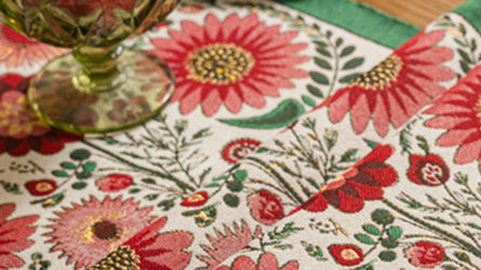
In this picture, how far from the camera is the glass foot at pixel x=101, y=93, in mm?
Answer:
around 713 millimetres
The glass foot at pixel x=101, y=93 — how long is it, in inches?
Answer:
around 2.8 inches
